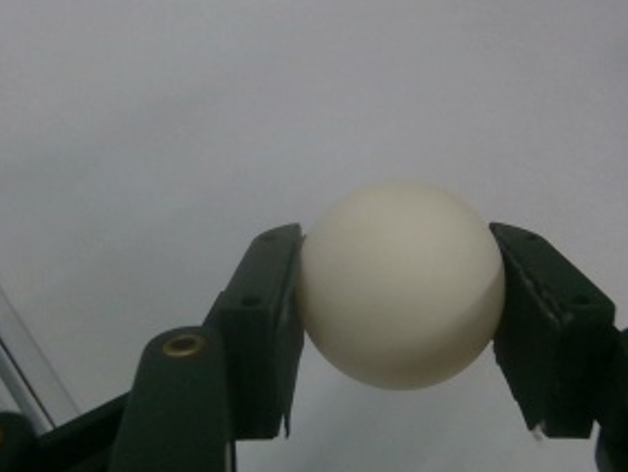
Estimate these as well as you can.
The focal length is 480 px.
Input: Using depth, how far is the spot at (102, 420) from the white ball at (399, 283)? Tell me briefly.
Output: Somewhere around 1.8 inches.
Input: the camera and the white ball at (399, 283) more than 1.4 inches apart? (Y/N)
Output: Y
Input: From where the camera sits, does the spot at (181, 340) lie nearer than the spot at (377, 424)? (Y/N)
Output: Y
